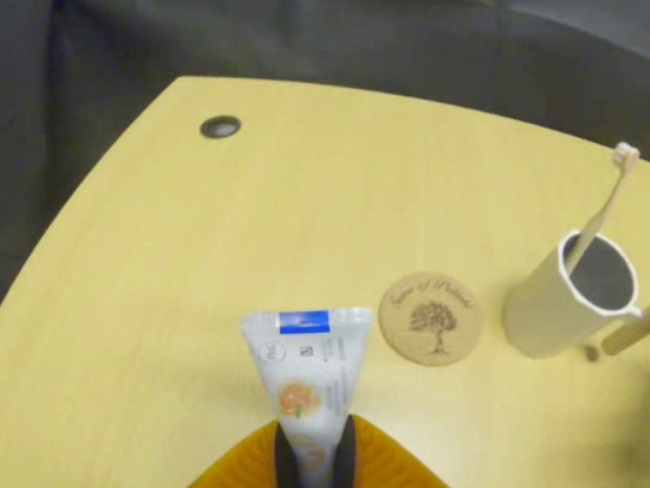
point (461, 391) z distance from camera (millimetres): 301
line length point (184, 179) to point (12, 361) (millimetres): 329
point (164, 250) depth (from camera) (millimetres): 391
